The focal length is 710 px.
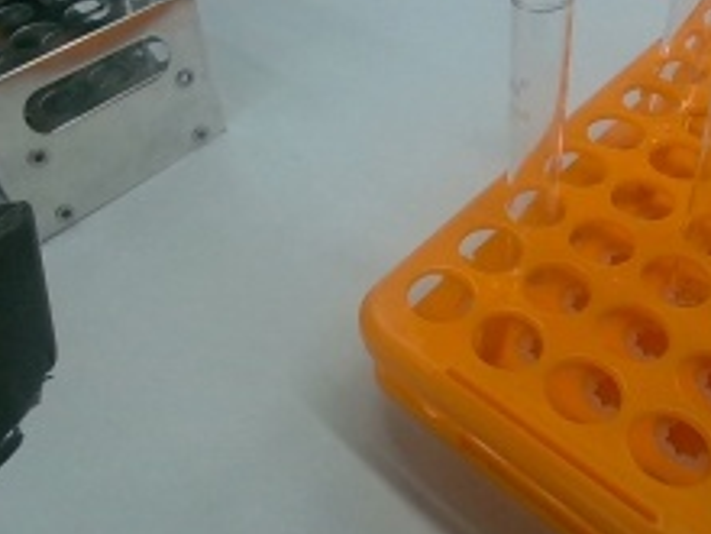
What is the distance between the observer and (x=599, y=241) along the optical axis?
0.207 metres

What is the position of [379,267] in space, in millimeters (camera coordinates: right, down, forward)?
(9, 0, 267)

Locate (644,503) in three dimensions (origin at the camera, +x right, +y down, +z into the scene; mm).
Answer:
(61, 50, 153)

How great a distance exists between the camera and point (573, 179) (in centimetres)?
22.3

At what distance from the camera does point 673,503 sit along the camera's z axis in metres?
0.152

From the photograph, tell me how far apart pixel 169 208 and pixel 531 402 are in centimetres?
18.8

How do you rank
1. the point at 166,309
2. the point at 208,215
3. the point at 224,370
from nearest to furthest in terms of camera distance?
the point at 224,370
the point at 166,309
the point at 208,215

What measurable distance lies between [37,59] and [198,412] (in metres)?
0.141

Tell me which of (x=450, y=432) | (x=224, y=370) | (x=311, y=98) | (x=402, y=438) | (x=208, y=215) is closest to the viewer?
(x=450, y=432)

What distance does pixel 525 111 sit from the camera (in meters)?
0.184

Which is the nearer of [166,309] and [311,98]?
[166,309]

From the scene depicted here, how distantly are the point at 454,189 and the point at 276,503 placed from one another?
146 mm

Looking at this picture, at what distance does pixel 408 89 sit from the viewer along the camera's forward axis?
34.1cm

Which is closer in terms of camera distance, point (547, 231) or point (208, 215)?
point (547, 231)

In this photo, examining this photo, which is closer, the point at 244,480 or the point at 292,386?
the point at 244,480

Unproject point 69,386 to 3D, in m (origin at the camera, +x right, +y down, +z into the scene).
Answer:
(-0.099, 0.041, 0.244)

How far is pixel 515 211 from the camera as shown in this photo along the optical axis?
0.694 feet

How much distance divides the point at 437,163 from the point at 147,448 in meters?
0.164

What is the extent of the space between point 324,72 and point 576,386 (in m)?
0.234

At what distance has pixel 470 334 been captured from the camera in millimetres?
184

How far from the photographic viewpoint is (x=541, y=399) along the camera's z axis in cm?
17.0

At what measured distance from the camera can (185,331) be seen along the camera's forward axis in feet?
0.839

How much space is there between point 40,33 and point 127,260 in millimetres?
94
